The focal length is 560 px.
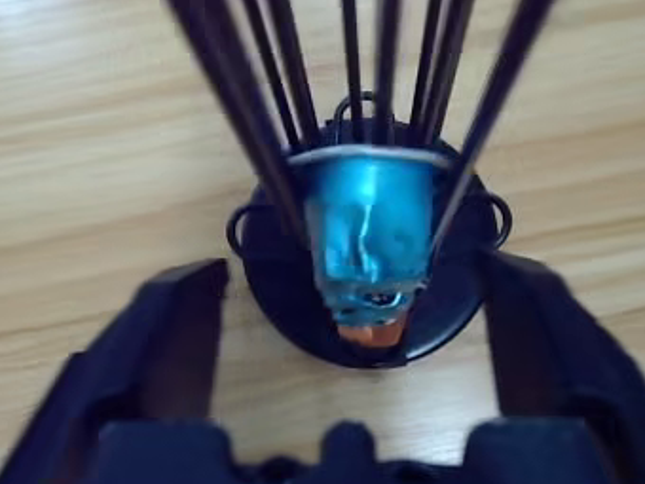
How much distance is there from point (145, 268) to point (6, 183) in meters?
0.08

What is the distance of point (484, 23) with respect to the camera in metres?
0.27

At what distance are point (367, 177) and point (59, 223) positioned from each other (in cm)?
20.5

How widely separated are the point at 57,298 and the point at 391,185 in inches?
7.99

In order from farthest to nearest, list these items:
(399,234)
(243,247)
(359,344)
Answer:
(243,247), (359,344), (399,234)

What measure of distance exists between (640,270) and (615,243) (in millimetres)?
15

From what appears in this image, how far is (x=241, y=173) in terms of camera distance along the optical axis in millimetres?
261

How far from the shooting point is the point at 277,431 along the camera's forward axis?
0.23 meters

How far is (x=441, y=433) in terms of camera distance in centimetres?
22.6

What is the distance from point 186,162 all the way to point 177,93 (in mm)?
34

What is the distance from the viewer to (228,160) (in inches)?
10.37

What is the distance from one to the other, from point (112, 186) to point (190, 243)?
46 mm

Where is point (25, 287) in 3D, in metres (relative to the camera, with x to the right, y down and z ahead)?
(-0.131, 0.021, 0.256)

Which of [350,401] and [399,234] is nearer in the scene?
[399,234]

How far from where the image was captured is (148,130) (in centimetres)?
27.0

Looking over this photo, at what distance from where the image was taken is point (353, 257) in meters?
0.10

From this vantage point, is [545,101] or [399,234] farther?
[545,101]

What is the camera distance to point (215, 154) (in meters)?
0.27

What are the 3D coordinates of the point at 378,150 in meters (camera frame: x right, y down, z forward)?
(0.010, -0.016, 0.101)

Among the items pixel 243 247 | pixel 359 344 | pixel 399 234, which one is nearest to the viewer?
pixel 399 234

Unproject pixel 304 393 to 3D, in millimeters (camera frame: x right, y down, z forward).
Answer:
(-8, 64, 235)

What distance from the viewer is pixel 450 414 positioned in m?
0.23

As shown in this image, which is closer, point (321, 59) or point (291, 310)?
point (291, 310)
